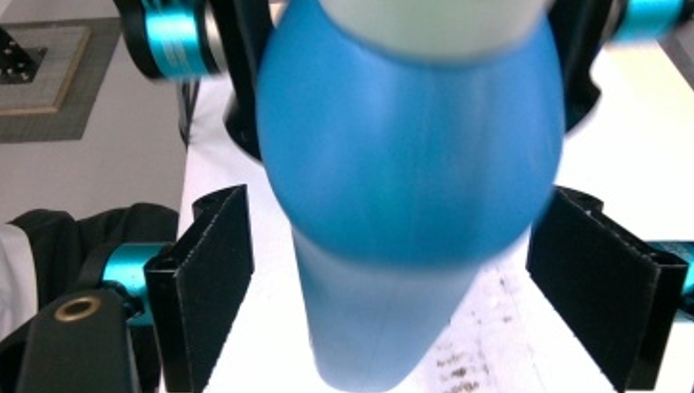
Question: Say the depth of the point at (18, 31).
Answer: The point at (18, 31) sits 168.0 centimetres from the camera.

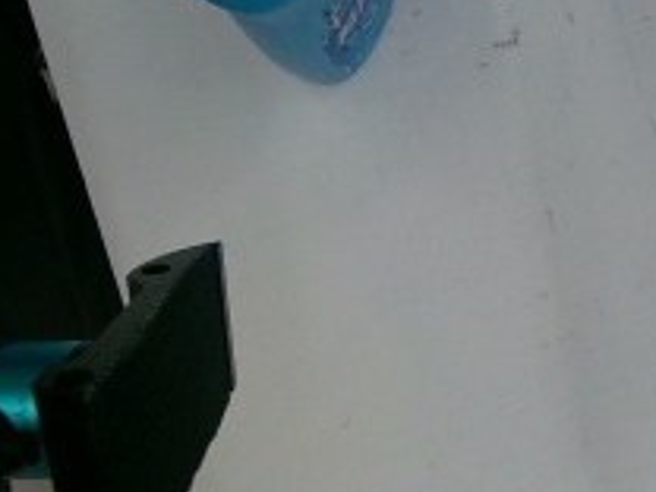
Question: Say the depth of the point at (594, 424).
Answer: The point at (594, 424) sits 36.2 centimetres from the camera.

